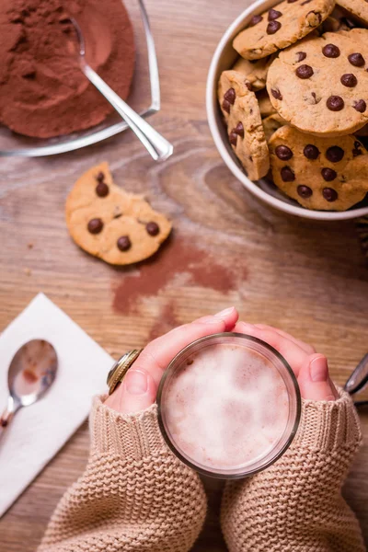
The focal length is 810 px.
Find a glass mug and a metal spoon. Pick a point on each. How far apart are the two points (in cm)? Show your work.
Glass mug: at (229, 405), depth ≈ 43.6 cm
Metal spoon: at (123, 108), depth ≈ 51.2 cm
Offset in the image plane ≈ 18.6 cm
Depth offset = 51.2 − 43.6 = 7.6 cm
Distance = √(offset in the image plane² + depth offset²) = √(18.6² + 7.6²) = 20.1 cm
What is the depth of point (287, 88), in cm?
45.0
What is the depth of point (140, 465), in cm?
46.2
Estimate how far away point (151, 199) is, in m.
0.547
